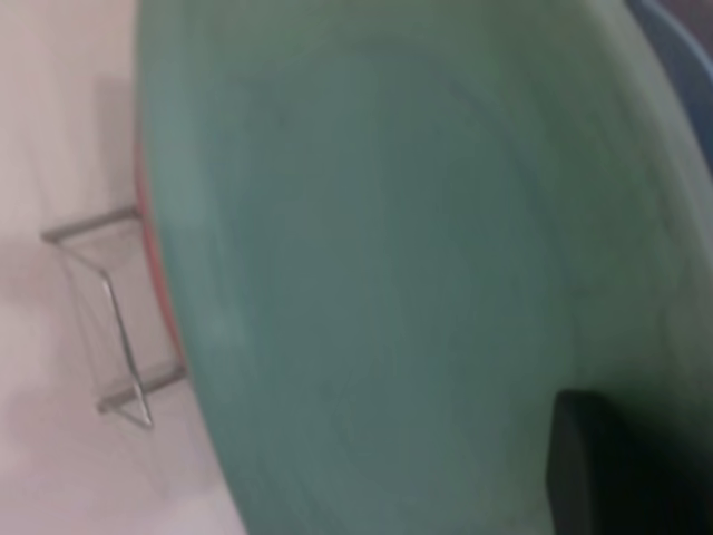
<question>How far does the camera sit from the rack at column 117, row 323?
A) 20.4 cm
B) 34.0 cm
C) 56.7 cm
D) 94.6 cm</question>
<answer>B</answer>
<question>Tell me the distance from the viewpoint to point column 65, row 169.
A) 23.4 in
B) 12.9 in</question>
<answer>B</answer>
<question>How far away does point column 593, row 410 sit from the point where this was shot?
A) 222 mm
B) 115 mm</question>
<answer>B</answer>
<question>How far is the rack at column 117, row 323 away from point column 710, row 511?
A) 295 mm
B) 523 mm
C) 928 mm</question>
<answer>A</answer>
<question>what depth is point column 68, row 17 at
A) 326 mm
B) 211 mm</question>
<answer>A</answer>
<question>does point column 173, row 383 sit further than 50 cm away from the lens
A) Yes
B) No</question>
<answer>B</answer>
